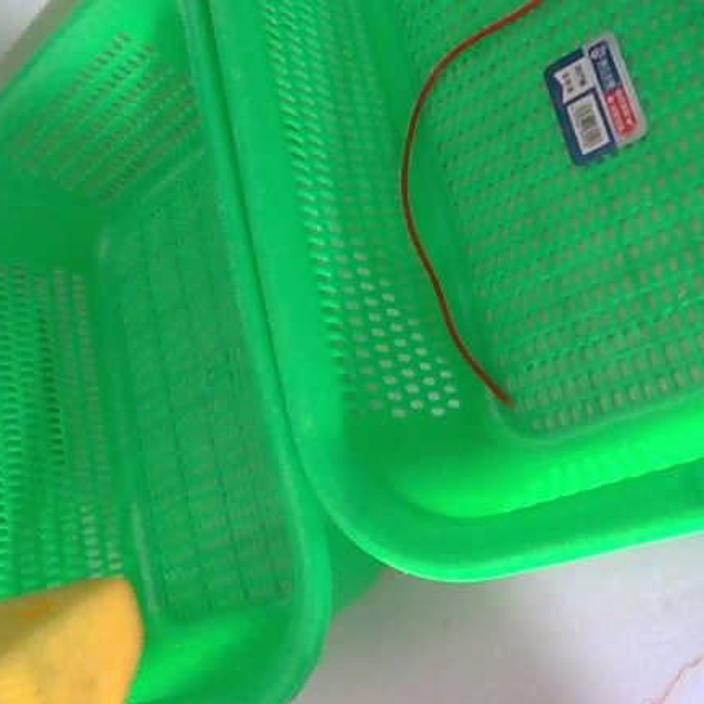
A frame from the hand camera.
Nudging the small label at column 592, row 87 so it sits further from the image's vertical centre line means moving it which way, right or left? right
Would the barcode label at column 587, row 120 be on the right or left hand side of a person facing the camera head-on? left
